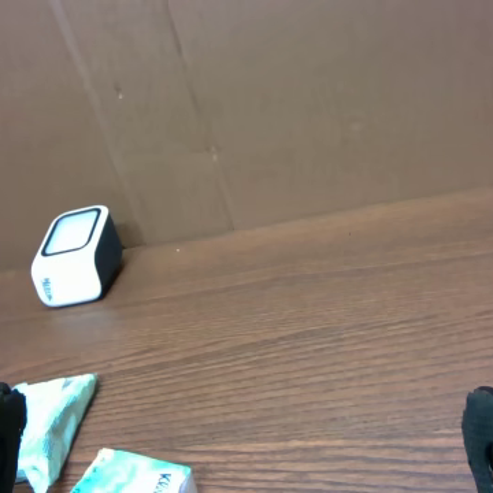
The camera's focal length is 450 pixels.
### Quick check: width of the white barcode scanner? (Unit: millimetres) A rough figure will do. Tell me briefly.
Just about 118 mm.

### Could you tell me how far apart the white barcode scanner at column 78, row 260 and the pale pouch at column 56, row 397 really are? (Unit: millimetres) A rough figure will do. Tell me briefly.
I get 211 mm.

